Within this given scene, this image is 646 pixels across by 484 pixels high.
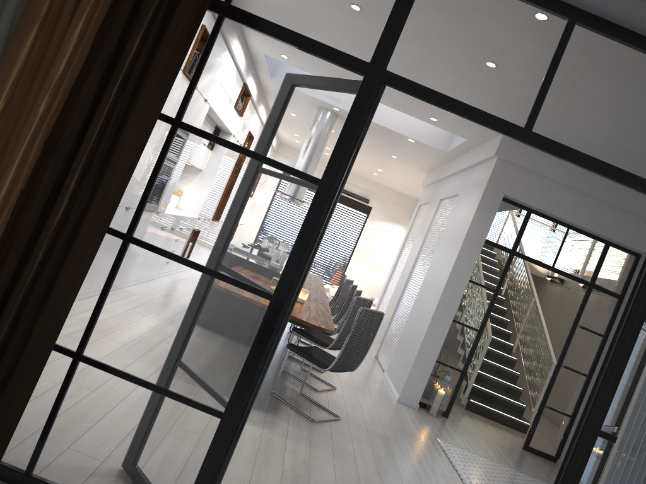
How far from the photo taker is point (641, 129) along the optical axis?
234cm

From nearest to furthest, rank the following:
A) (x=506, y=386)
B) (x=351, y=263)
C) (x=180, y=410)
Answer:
(x=180, y=410) → (x=506, y=386) → (x=351, y=263)

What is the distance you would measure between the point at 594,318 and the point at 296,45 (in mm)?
5864

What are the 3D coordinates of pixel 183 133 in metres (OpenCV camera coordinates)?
(-0.58, -0.39, 2.30)

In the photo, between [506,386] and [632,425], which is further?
[506,386]

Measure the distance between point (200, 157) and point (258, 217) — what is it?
0.35 meters

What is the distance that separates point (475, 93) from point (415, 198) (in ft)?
41.6

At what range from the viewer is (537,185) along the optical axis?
6.54 m

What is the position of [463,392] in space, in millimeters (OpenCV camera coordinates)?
(1994, 2354, 7945)

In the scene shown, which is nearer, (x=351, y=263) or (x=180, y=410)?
(x=180, y=410)

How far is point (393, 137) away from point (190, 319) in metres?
7.10

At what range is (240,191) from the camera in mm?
2304

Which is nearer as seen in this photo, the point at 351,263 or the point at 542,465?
the point at 542,465

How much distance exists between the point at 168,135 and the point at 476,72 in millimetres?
1304

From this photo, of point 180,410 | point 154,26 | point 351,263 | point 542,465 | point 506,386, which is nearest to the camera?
point 154,26

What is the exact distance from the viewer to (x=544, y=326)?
847 cm

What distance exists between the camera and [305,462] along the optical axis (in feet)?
12.1

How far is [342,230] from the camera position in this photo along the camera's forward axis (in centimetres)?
1525

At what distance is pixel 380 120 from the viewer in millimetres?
8521

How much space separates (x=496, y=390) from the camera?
8.16 meters

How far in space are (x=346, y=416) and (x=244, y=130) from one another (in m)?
3.53

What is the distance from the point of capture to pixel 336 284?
1504cm

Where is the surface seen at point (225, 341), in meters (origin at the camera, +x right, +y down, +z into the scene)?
(-0.40, 0.47, 2.30)
